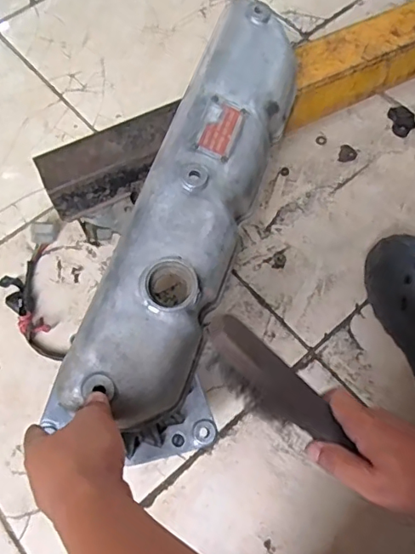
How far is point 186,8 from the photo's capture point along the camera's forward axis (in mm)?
909

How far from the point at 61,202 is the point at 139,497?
34.8 cm

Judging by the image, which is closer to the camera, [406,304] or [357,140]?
[406,304]

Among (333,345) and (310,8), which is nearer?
(333,345)

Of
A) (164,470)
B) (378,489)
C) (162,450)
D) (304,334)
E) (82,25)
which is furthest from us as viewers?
(82,25)

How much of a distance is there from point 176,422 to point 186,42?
0.644 m

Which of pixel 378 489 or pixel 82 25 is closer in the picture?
pixel 378 489

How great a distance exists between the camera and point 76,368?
17.20 inches

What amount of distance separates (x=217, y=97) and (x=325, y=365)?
1.147 ft

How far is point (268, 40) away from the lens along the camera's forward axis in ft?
1.838

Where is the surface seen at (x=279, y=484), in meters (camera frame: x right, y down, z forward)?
(0.082, 0.236, 0.602)

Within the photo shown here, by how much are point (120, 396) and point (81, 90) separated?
1.888ft

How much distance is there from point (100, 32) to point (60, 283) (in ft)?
1.550

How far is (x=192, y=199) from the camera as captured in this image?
0.498m

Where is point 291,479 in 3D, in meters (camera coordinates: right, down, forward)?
(0.096, 0.231, 0.604)

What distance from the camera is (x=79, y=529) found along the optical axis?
0.280 m

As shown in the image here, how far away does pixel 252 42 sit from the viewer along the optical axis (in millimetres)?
557

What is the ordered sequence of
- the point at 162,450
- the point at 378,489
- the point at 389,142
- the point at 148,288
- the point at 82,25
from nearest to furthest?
1. the point at 378,489
2. the point at 148,288
3. the point at 162,450
4. the point at 389,142
5. the point at 82,25

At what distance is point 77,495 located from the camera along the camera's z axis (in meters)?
0.296

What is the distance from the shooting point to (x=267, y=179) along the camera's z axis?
76.8 centimetres

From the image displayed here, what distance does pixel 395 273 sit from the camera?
644 millimetres

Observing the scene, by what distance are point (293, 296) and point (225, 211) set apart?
23.0cm

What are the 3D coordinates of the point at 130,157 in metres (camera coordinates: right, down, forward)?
(-0.090, -0.139, 0.604)
